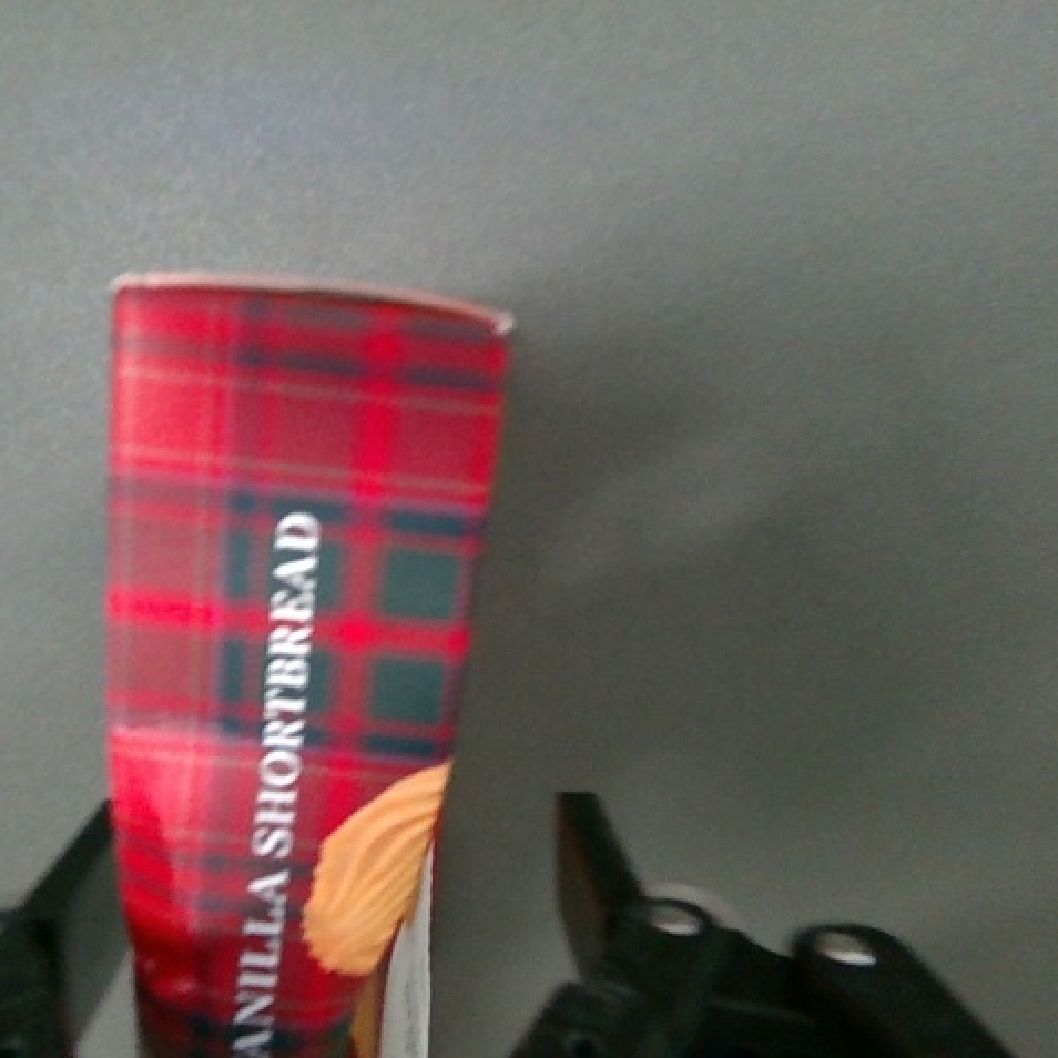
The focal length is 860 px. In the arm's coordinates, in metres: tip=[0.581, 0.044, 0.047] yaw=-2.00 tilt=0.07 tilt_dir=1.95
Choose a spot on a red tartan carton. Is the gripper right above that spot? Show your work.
Red tartan carton: at (302, 637)
Spot straight below the gripper: (363, 721)
Gap right in the image ≈ 0.004 m
Gap up in the image ≈ 0.057 m
Image right, in the arm's axes = (cos(yaw), sin(yaw)) = (cos(-2.00), sin(-2.00)) = (-0.416, -0.909)
Image up, in the arm's axes = (-sin(yaw), cos(yaw)) = (0.909, -0.416)
Move = gap right × image right + gap up × image up = 0.004 × (-0.416, -0.909) + 0.057 × (0.909, -0.416) = (0.050, -0.027) m
Goal = tip + move = (0.581, 0.044) + (0.050, -0.027) = (0.631, 0.017) m
Length of the move = √(0.050² + (-0.027)²) = 0.057 m
Lined up (within 0.02 m)? 0.057 ≥ 0.02, so no
